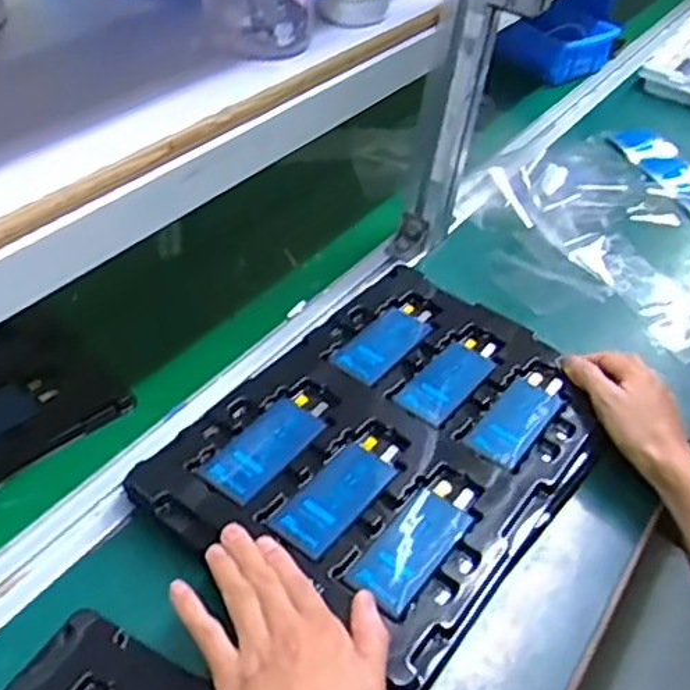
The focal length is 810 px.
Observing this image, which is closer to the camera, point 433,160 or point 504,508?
point 504,508

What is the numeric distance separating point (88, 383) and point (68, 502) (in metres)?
0.110

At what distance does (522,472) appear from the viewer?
0.579 meters

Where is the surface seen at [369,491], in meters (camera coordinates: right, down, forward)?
(0.017, 0.100, 0.551)

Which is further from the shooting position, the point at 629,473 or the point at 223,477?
the point at 629,473

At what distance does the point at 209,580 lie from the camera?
48.6 centimetres

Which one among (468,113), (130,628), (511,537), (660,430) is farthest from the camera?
(468,113)

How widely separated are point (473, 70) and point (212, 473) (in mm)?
406

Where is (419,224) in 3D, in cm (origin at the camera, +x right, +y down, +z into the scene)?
(7.3, -11.8, 79.1)

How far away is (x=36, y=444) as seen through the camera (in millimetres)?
586

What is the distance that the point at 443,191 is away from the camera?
76.9 cm

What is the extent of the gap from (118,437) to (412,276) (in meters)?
0.297

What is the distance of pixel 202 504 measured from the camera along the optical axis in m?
0.530

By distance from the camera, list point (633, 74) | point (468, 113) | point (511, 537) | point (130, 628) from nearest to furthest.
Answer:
point (130, 628) < point (511, 537) < point (468, 113) < point (633, 74)

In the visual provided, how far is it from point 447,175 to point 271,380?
0.922 ft

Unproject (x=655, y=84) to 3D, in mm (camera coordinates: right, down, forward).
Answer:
(426, -357, 1099)

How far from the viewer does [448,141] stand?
733 mm

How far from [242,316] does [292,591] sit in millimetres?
290

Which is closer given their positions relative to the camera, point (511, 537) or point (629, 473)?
point (511, 537)

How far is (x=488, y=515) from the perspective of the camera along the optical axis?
1.787 feet

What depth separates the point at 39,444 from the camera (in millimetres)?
587

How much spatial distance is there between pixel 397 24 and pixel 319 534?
0.395m

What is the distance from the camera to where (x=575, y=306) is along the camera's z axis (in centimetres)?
75.7
